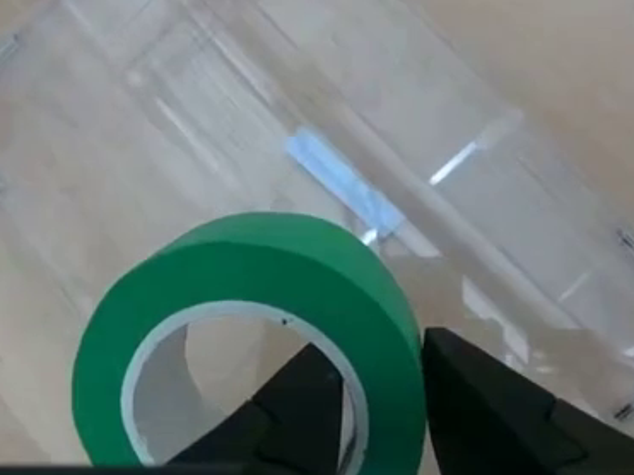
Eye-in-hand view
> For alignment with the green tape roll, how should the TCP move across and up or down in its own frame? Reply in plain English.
Needs 2.0 cm left and 2.4 cm up to point at the green tape roll.
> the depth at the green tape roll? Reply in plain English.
That's 8.7 cm.
